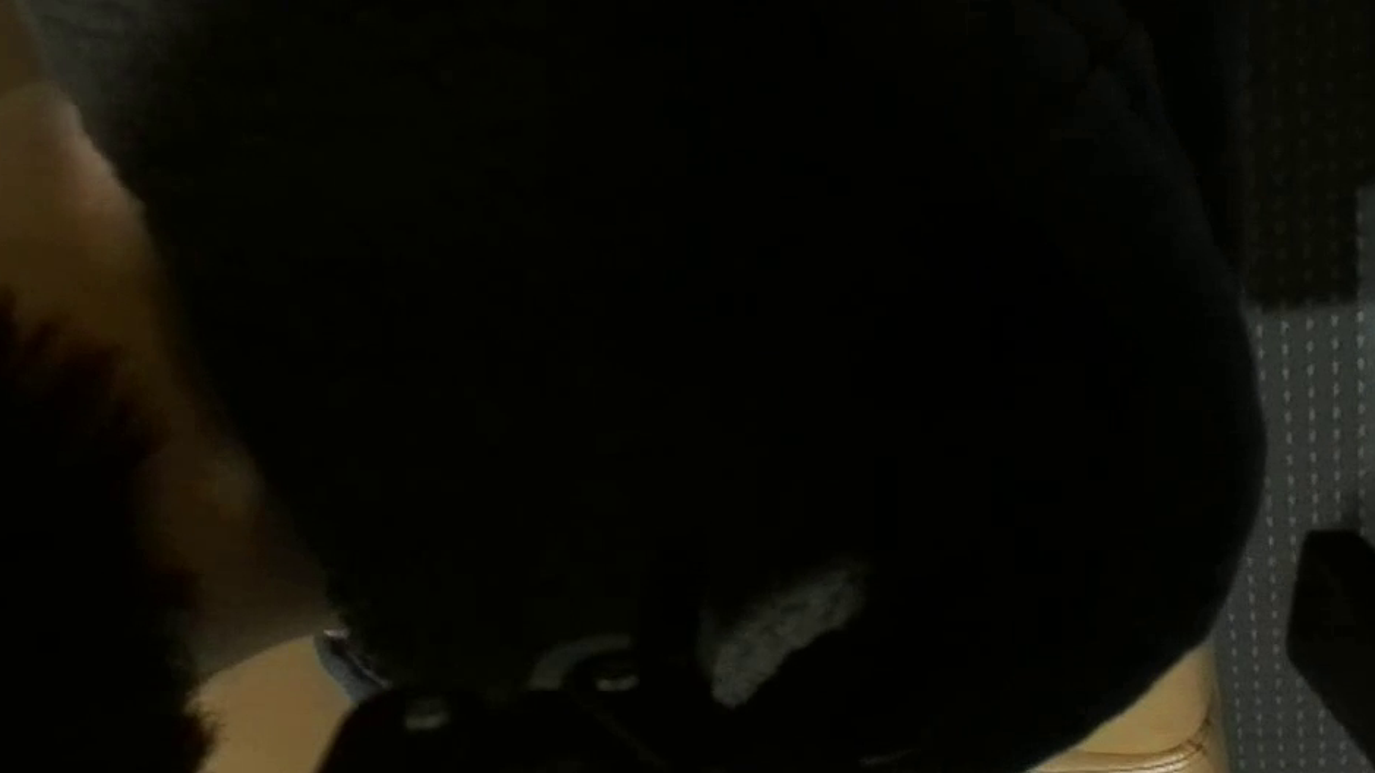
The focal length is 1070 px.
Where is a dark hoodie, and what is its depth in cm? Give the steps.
Position in the image: (820, 308)
Opposite edges: (208, 376), (1254, 376)
Size in pixels = 1254 − 208 = 1046 px
Real size ≈ 15.8 cm
Depth = focal length × real size ÷ size in pixels = 1070 × 15.8 ÷ 1046 = 16.2 cm
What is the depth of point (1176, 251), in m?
0.16
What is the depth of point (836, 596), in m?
0.18
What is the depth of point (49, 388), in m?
0.14
